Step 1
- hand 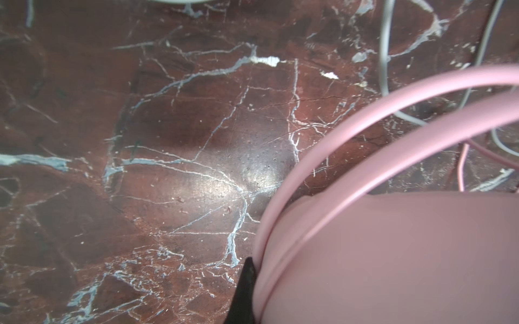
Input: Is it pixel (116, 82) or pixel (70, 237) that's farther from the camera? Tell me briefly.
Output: For pixel (116, 82) versus pixel (70, 237), the deeper object is pixel (70, 237).
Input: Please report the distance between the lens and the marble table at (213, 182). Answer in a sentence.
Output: Relative to the camera, the marble table at (213, 182) sits at a depth of 154 mm.
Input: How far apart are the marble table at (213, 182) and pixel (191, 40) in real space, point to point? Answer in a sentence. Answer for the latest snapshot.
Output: The real-world distance between the marble table at (213, 182) and pixel (191, 40) is approximately 97 mm.
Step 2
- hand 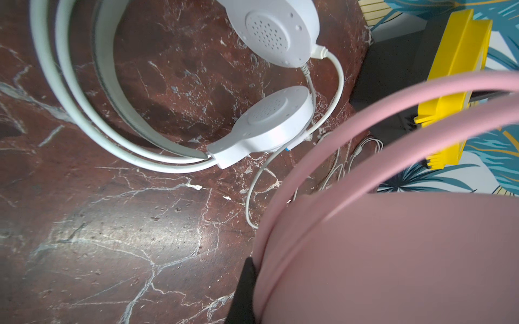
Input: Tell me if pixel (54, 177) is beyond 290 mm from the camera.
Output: nope
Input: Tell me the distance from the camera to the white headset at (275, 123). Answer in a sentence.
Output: From the viewpoint of this photo, the white headset at (275, 123) is 177 mm away.
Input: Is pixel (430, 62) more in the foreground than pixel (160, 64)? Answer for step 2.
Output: nope
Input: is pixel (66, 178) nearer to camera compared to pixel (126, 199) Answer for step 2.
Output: yep
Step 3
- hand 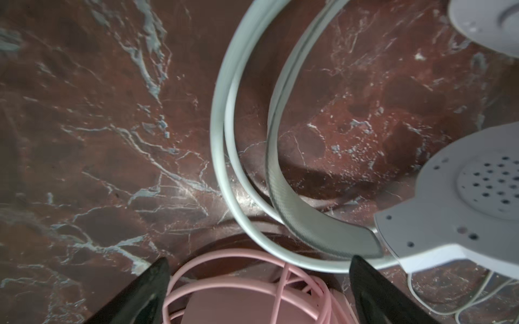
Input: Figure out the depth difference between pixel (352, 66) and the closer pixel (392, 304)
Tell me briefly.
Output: The extra depth of pixel (352, 66) over pixel (392, 304) is 61 mm.
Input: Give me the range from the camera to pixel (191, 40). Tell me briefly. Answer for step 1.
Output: Pixel (191, 40) sits 117 mm from the camera.
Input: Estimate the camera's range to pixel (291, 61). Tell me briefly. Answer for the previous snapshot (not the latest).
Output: The distance from the camera to pixel (291, 61) is 213 mm.
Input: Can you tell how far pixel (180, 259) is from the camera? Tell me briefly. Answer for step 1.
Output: The camera sees pixel (180, 259) at a depth of 173 mm.
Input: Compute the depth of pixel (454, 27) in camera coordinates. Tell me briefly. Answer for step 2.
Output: The camera depth at pixel (454, 27) is 300 mm.
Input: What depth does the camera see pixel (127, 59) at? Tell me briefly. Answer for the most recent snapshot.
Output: The range from the camera to pixel (127, 59) is 107 mm.
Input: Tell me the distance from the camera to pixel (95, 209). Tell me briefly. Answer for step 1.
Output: Along the camera's viewing axis, pixel (95, 209) is 139 mm out.
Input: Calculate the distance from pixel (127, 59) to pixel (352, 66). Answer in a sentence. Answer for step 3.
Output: The direct distance between pixel (127, 59) and pixel (352, 66) works out to 141 mm.
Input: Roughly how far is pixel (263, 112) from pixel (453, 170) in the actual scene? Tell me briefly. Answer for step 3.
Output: Pixel (263, 112) and pixel (453, 170) are 150 mm apart.
